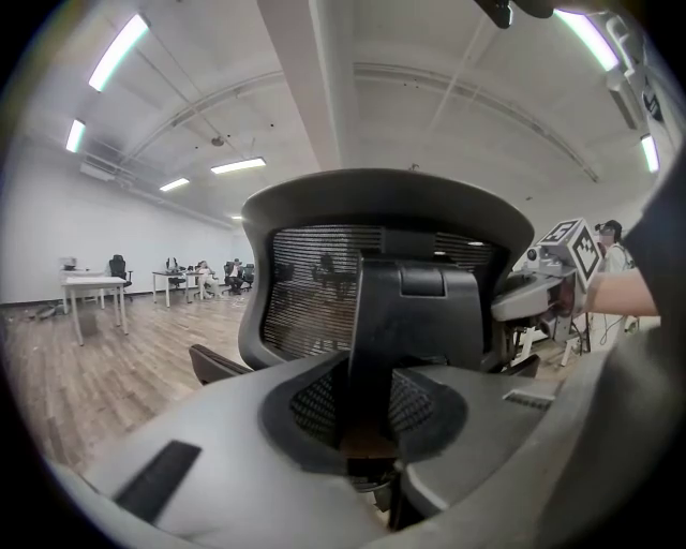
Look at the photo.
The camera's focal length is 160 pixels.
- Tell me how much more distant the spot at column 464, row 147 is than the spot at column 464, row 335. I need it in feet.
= 6.5
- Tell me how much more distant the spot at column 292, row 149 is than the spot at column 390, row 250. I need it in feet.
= 8.6
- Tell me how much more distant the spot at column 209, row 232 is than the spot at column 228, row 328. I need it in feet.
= 7.4
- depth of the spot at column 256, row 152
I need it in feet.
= 8.8
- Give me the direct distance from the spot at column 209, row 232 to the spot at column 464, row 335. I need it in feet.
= 21.4
